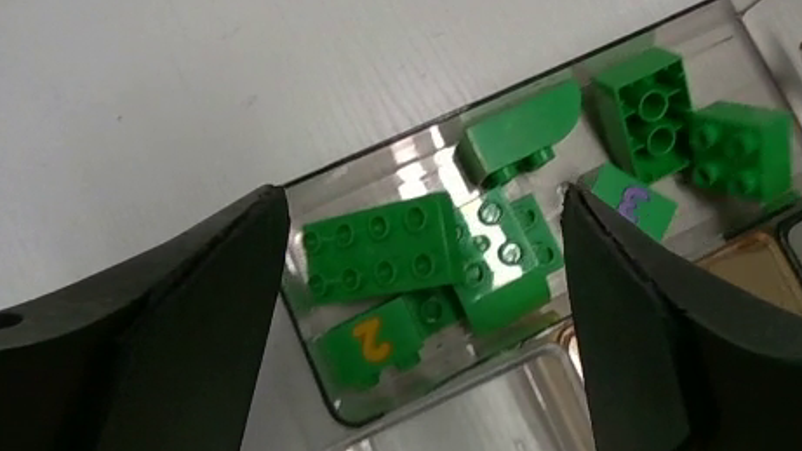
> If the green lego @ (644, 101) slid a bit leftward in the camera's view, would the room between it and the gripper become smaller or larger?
Smaller.
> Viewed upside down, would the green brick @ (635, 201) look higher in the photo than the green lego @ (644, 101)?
Yes.
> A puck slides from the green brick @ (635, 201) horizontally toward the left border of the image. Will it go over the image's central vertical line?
Yes.
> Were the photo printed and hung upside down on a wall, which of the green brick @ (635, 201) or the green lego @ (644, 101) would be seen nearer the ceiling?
The green brick.
